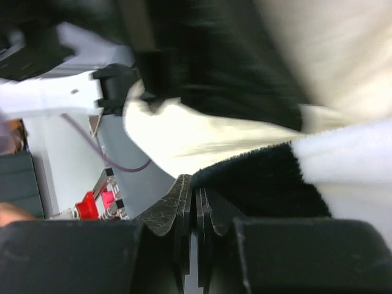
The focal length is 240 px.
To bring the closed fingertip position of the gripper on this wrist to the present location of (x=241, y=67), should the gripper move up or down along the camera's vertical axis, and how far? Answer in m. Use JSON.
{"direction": "up", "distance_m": 0.061}

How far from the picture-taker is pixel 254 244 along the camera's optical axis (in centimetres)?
3.0

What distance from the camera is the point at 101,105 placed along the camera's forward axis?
39.7cm

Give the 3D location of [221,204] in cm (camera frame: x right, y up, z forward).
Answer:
(1.0, -2.1, 9.2)

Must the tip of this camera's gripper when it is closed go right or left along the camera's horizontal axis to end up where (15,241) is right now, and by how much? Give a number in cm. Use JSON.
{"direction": "left", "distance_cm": 2.0}

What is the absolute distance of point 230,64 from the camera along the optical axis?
0.403ft

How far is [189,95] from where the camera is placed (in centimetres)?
14.6

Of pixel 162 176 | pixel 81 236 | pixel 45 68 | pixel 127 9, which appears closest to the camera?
pixel 81 236

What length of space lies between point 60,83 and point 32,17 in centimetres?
24.3

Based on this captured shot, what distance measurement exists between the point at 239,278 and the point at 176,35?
0.112 metres

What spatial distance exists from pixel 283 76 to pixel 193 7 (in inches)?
2.32

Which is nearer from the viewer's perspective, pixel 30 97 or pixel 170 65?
pixel 170 65

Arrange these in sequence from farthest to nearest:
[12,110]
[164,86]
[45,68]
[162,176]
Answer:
[162,176] → [12,110] → [45,68] → [164,86]

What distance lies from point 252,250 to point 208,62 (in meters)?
0.114

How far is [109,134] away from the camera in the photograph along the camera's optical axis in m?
0.817

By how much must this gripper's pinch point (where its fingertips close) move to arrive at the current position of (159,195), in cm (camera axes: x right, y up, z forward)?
(-8.9, -9.7, 46.0)

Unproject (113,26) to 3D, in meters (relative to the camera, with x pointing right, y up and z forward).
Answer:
(-0.036, 0.055, 0.105)

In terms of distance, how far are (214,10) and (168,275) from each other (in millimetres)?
105

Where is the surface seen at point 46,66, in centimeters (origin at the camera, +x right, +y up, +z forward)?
(-11.9, 6.7, 18.9)

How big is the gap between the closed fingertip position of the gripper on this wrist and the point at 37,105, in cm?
32.8

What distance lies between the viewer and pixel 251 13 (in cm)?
11.8

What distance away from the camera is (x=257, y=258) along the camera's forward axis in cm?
2.9

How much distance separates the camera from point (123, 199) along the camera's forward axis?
0.831 metres

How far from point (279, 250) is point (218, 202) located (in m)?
0.066

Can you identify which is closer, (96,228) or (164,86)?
(96,228)

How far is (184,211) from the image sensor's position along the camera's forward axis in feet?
0.292

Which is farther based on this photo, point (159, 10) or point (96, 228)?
point (159, 10)
